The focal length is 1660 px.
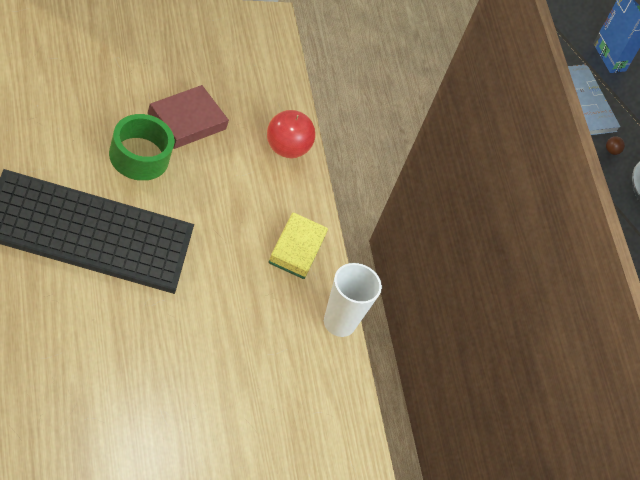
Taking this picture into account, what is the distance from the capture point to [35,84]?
2651 mm

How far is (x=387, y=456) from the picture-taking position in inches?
94.59

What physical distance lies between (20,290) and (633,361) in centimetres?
90.0

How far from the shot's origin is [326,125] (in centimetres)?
374.4

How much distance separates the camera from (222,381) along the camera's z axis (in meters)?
2.41

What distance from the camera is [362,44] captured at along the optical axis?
12.872ft

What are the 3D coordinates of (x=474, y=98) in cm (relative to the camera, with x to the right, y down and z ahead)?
(28.0, -25.7, 301.5)

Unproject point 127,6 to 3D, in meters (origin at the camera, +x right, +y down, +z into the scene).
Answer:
(-0.324, -0.393, 2.800)

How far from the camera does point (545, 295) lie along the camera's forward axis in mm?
2721

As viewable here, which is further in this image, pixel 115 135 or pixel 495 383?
pixel 495 383

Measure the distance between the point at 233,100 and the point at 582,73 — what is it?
1.21m

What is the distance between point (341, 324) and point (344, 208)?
3.792ft

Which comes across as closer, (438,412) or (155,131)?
(155,131)

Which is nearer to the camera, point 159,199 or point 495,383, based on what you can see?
point 159,199

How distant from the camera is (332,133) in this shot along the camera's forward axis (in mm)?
3735

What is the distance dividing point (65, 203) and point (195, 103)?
29.9 centimetres

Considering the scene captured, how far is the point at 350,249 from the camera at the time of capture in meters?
3.55
